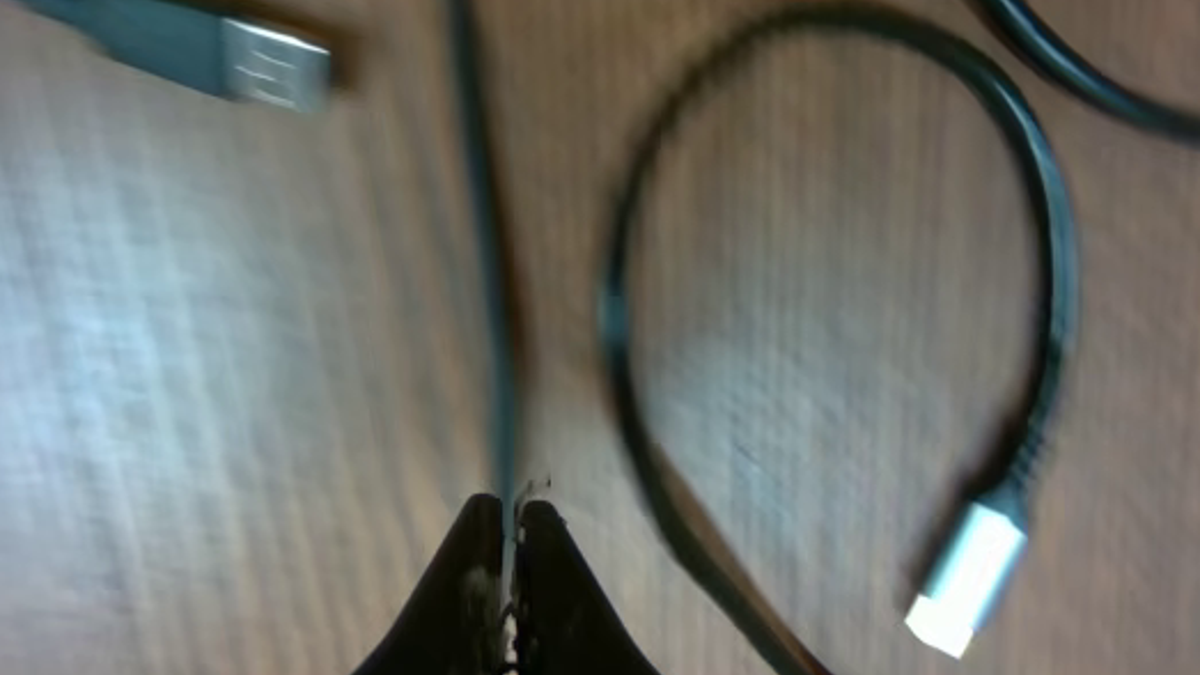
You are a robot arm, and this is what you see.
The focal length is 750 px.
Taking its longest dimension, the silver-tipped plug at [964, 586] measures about 0.033 meters.
